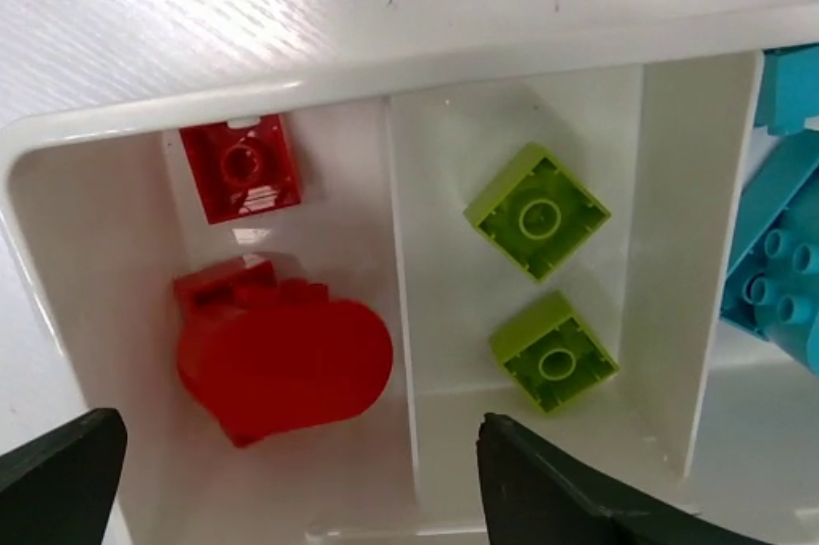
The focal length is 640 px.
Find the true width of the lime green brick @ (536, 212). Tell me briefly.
Maybe 0.035 m.
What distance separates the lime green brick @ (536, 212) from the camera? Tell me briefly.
It's roughly 0.212 m from the lens.
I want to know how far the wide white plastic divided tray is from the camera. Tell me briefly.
It's roughly 0.215 m from the lens.
